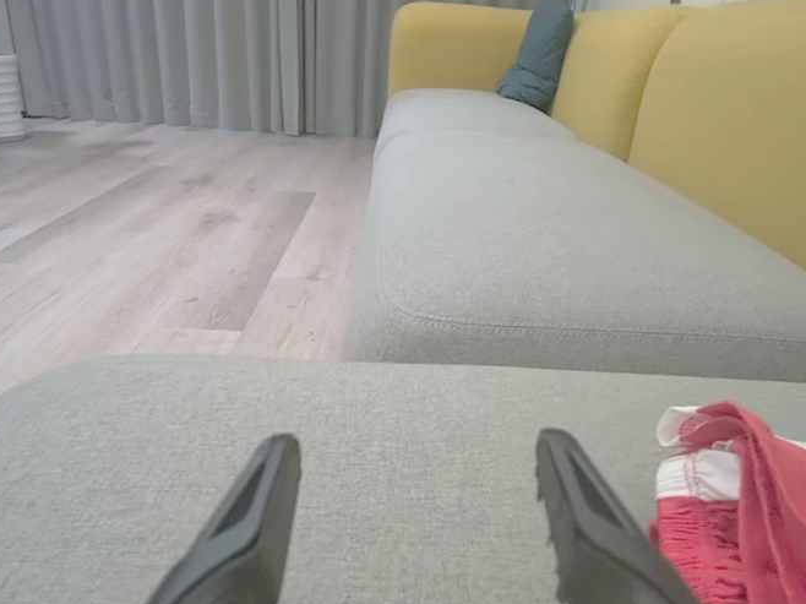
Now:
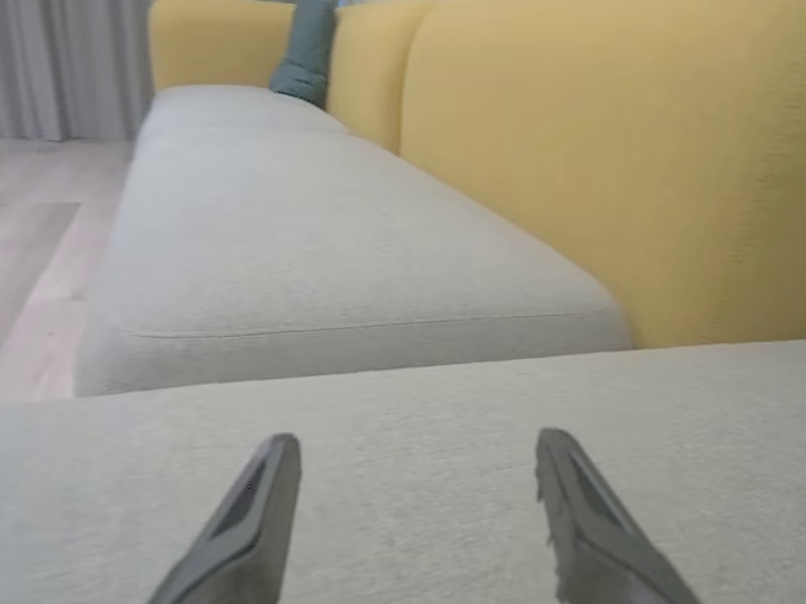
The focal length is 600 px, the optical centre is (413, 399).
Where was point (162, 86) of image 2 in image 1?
[397, 88]
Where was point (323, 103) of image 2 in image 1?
[550, 109]
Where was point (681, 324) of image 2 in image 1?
out of view
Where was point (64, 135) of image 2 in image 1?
[301, 131]
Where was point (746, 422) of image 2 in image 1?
out of view
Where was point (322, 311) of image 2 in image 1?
[577, 313]
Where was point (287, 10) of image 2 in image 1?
[523, 17]
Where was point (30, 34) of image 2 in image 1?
[285, 39]
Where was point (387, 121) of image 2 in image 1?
[619, 130]
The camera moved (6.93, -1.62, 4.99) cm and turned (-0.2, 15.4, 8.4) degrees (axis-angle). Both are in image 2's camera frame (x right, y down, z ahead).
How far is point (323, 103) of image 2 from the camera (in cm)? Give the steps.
Same point in image 1: (550, 109)
Lens distortion: small
With the camera's turn undone = (550, 109) rotated by (0.2, -15.4, -8.4) degrees = (344, 106)
Shift in x = 344 - 323 = 21 px
Pixels from centre = 344 - 413 = -69 px
Depth = (focal length · move right - pixels from centre · move ahead) / shift = (600 · 6.93 - (-69) · 4.99) / 21 = (4158 - (-344.31)) / 21 = 4502.31 / 21 = 214.4 cm
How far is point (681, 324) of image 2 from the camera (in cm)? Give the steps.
Same point in image 1: out of view, so can't triangulate
Depth by eye ≈ 65.9 cm
